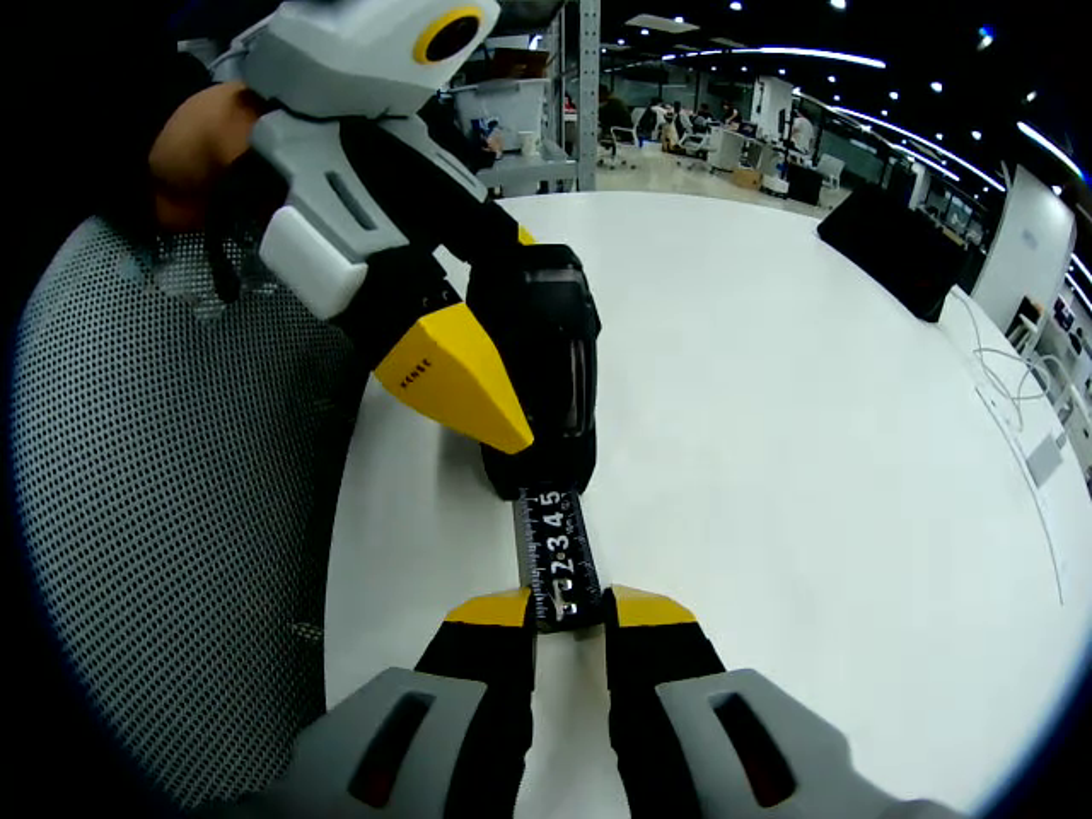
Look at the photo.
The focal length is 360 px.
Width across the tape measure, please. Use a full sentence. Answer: Measured across, the tape measure comes to 2.5 cm.
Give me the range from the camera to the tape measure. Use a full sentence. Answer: The image puts the tape measure at a depth of 12.9 cm.
